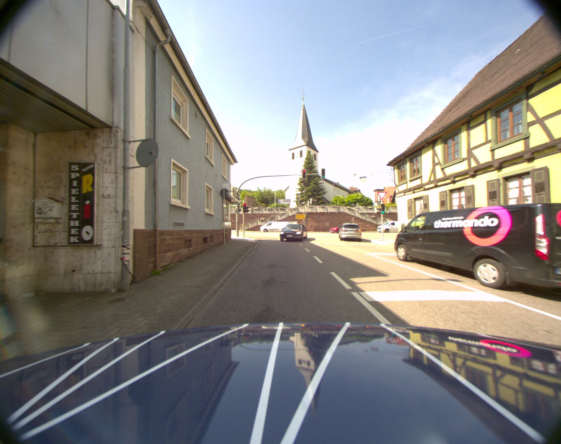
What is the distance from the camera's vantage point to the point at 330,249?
11821 millimetres

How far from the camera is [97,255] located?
340cm

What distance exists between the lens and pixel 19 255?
3262 mm

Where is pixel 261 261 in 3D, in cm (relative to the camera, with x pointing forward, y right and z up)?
(827, -86, -158)

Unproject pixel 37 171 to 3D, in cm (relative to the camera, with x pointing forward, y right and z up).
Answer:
(312, -385, 83)

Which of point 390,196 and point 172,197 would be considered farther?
point 390,196

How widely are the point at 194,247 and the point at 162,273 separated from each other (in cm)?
242

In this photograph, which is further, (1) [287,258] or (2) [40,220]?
(1) [287,258]

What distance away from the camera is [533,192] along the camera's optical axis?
7.11 meters

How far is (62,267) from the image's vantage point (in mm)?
3307

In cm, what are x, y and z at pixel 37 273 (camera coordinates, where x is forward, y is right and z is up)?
(328, -406, -81)

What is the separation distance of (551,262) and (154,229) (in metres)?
8.58

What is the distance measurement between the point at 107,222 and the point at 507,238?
8381 millimetres

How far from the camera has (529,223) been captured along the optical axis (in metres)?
3.94

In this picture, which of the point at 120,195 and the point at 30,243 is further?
the point at 120,195

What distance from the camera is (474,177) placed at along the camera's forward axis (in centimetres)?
914

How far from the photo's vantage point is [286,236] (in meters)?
16.5

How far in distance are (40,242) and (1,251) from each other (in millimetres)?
801

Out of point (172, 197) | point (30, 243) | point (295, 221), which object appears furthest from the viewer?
point (295, 221)

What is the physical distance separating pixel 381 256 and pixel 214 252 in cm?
835

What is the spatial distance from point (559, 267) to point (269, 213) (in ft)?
132

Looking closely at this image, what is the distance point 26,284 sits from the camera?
10.7ft

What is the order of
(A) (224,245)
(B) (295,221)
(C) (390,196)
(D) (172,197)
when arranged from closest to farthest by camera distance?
(D) (172,197), (A) (224,245), (B) (295,221), (C) (390,196)
